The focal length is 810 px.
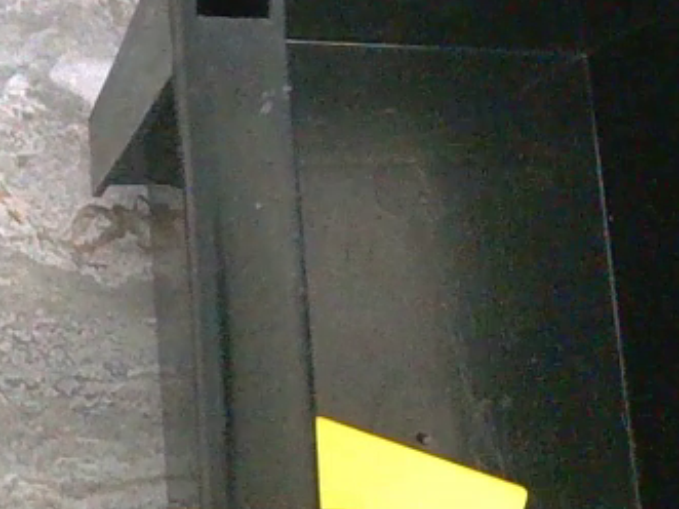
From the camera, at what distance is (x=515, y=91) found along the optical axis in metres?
0.174

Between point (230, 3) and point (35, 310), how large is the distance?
3.70 inches

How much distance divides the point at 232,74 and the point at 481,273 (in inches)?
4.46

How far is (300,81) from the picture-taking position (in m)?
0.158

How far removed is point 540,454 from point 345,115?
0.255 feet

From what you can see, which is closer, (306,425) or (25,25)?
(306,425)

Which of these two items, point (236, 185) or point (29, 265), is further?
point (29, 265)

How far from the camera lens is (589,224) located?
176 millimetres

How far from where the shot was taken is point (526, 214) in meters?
0.171

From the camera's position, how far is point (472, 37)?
16.7 centimetres

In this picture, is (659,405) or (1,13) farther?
(659,405)

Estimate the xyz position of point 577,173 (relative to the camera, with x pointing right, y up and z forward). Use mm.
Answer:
(50, 17, 177)

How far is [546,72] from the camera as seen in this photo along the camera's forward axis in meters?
0.177

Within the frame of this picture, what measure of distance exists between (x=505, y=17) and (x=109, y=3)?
0.076 meters

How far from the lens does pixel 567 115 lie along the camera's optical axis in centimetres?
17.7

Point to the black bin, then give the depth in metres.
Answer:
(448, 232), 0.165 metres

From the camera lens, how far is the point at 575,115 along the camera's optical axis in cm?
17.8

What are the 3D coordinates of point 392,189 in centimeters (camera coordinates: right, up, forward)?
(1.0, 1.3, 16.2)
